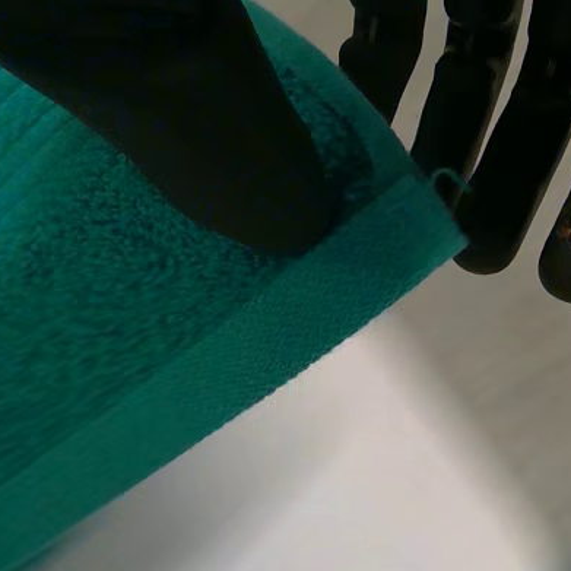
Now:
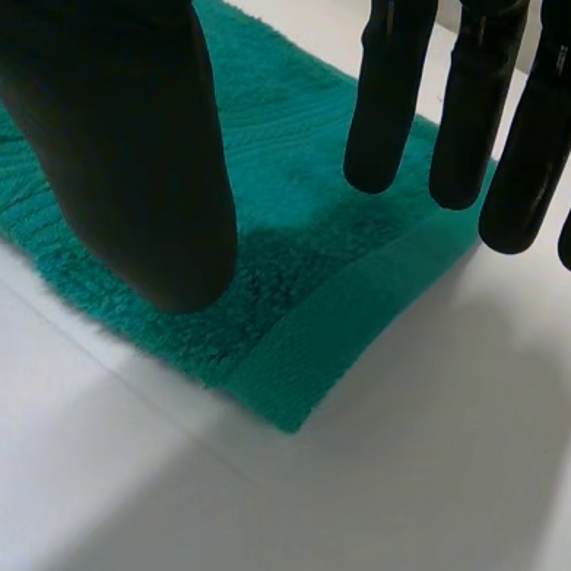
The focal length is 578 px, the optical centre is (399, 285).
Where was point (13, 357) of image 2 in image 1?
out of view
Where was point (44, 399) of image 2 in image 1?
out of view
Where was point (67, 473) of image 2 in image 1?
out of view
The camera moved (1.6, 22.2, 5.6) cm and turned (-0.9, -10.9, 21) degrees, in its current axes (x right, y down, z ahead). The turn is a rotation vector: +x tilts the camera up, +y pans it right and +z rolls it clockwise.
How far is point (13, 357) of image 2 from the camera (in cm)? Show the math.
Match in image 1: out of view, so can't triangulate
Estimated depth ≈ 11.2 cm
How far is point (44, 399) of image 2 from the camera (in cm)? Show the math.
Match in image 1: out of view, so can't triangulate
Estimated depth ≈ 10.8 cm
